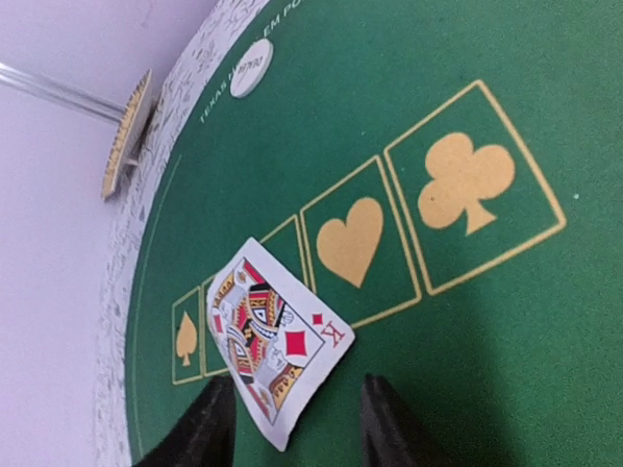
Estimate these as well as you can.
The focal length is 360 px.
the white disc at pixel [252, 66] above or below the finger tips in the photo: above
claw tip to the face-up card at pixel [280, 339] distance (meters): 0.036
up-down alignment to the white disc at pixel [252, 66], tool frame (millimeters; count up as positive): 79
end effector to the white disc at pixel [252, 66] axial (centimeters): 19.1
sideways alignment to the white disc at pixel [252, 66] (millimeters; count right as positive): -32
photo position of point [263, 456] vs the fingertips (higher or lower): lower
